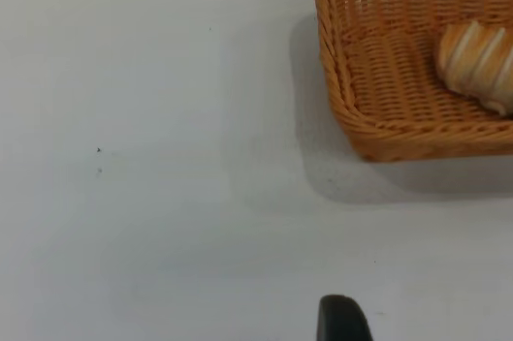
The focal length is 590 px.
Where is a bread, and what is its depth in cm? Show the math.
Location: (487, 62)
Edge pixels: (479, 101), (495, 26)
Apparent span = sqrt((495 - 479)**2 + (101 - 26)**2) = 77 px
Physical span ~ 6.0 cm
Distance = focal length * physical span / apparent span = 590 * 6.0 / 77 = 46.0 cm
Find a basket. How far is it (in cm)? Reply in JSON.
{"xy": [394, 129], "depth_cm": 40.4}
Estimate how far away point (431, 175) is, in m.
0.49
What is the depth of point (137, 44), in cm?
56.8
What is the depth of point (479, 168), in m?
0.50
